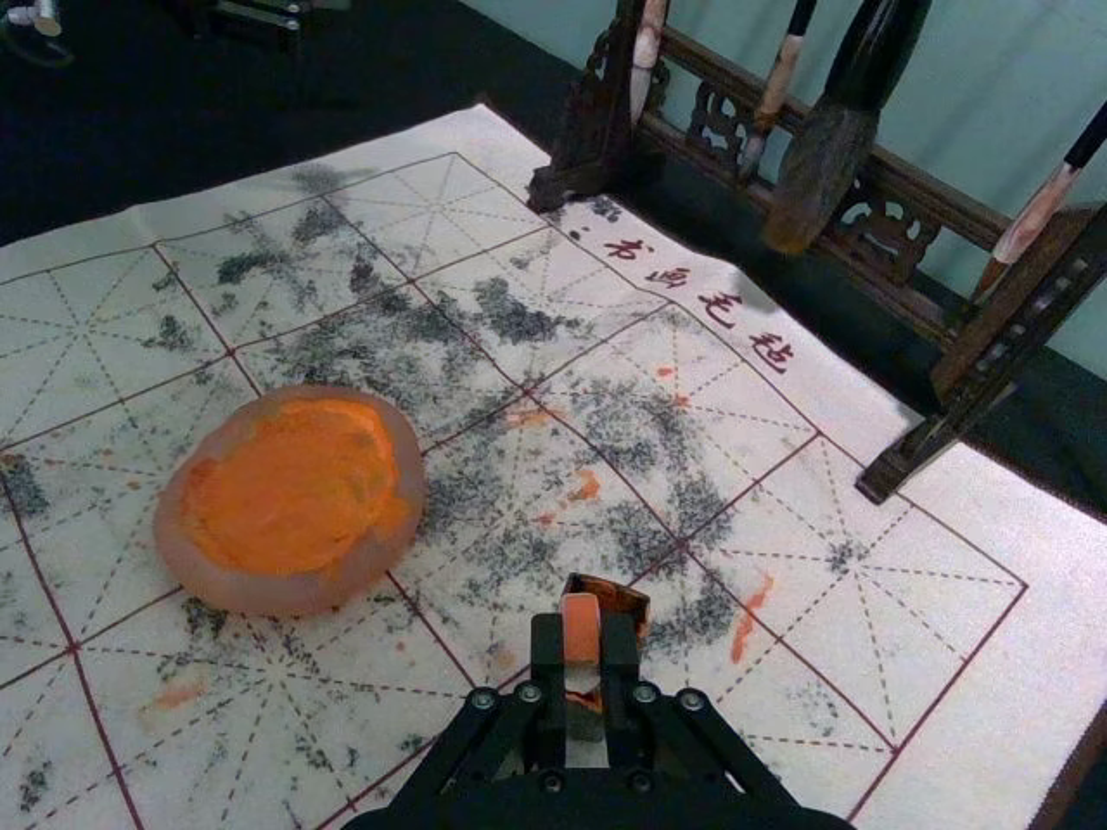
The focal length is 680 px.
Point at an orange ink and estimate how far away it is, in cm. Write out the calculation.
Position in the image: (279, 509)
Opposite edges: (202, 551), (388, 435)
Apparent span = sqrt((388 - 202)^2 + (551 - 435)^2) = 219 px
Actual span: about 7.9 cm
Depth = focal length * actual span / apparent span = 680 * 7.9 / 219 = 24.5 cm
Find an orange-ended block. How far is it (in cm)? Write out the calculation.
Position in the image: (578, 606)
Opposite edges: (580, 593), (580, 664)
Apparent span = 664 - 593 = 71 px
Actual span: about 1.6 cm
Depth = focal length * actual span / apparent span = 680 * 1.6 / 71 = 15.3 cm
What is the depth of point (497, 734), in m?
0.124
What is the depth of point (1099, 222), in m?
0.227
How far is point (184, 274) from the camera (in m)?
0.350
